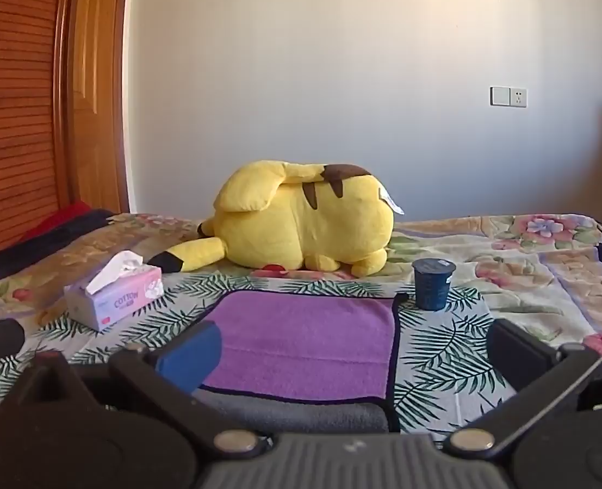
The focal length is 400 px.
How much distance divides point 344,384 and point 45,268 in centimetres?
70.2

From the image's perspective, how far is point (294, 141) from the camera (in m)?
1.827

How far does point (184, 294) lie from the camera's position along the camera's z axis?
2.219 ft

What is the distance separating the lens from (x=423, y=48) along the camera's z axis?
1.562 meters

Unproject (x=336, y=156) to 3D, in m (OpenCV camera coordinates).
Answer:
(0.159, -0.400, 1.800)

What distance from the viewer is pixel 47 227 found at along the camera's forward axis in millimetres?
930

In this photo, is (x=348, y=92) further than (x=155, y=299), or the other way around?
(x=348, y=92)

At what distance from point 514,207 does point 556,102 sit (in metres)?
0.540

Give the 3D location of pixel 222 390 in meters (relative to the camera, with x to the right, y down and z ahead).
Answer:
(-0.089, 0.158, 0.413)

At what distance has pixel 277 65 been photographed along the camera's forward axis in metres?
1.736

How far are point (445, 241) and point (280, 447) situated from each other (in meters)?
0.958

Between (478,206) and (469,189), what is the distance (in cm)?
9.3

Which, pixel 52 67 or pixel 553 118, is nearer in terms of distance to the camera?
pixel 52 67

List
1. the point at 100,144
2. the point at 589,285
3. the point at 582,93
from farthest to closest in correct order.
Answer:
the point at 100,144 → the point at 582,93 → the point at 589,285

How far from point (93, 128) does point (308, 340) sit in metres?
1.752

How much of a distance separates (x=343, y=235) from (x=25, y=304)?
0.650 m

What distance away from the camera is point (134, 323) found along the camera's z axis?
57.7 centimetres

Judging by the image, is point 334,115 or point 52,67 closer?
point 52,67

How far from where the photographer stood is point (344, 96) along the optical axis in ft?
5.613

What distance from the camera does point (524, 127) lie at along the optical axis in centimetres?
154.8

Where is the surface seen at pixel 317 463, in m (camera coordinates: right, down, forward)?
(0.002, 0.033, 0.054)

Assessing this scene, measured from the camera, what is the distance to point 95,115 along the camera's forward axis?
1760 millimetres

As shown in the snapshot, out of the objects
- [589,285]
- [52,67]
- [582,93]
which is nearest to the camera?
[589,285]
